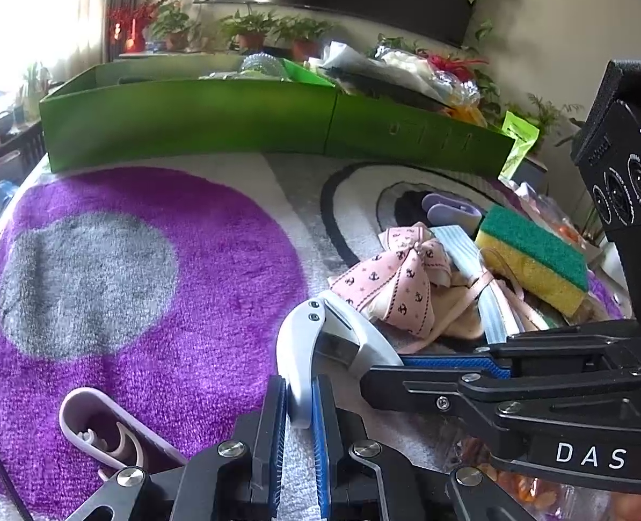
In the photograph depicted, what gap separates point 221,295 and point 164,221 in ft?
0.243

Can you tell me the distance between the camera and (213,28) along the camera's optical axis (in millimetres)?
1559

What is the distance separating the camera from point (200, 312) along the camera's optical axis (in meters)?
0.147

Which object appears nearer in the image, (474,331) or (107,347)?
(107,347)

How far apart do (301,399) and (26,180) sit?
12.13 inches

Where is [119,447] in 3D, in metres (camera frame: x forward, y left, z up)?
(0.081, 0.066, -0.060)

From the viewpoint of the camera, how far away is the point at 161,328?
13.5 centimetres

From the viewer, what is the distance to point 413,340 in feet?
0.526

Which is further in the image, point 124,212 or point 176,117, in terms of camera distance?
point 176,117

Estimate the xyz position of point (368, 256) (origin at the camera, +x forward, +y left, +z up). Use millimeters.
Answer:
(207, -30, 3)

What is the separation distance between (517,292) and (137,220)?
0.857ft

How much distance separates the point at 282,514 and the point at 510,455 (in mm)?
78

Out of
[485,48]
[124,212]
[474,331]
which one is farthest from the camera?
[485,48]

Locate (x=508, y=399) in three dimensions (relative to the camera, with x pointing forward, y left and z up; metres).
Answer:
(0.087, -0.061, -0.042)

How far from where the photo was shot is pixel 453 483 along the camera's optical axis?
0.059m

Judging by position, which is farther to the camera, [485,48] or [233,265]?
[485,48]

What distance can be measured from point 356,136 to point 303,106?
0.065 m

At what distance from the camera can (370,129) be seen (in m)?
0.311

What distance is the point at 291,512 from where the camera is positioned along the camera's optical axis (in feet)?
0.296

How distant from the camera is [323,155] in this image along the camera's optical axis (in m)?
0.315

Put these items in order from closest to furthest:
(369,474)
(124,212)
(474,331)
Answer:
(369,474) < (474,331) < (124,212)

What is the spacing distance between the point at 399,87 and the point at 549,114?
1.465 meters

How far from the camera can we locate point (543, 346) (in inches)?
4.29
